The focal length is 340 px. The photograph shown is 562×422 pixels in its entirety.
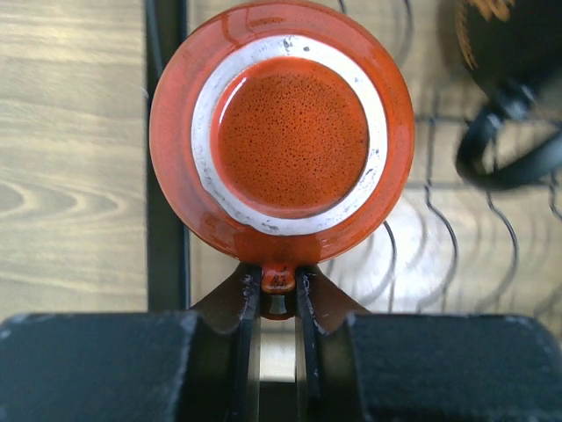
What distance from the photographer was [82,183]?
220 mm

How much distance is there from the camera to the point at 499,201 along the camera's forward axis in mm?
203

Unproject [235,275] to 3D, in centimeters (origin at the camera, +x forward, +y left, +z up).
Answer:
(10.8, 1.4, -2.0)

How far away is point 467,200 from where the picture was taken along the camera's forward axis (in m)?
0.203

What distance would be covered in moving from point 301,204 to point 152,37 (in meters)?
0.171

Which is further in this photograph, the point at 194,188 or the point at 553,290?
the point at 553,290

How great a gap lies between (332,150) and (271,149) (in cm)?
1.7

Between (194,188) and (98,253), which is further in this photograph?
(98,253)

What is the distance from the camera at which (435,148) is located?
0.653 feet

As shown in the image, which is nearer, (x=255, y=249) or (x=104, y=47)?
(x=255, y=249)

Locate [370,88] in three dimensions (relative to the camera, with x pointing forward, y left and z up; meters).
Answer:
(0.088, -0.023, 0.032)

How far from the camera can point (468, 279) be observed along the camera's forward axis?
21.1 cm

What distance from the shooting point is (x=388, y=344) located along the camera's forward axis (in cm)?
3.2

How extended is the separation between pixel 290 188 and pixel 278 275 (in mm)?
28

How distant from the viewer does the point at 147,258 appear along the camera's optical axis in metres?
0.225

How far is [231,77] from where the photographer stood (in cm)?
8.5

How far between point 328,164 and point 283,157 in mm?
13

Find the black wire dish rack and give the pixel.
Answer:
(168, 255)
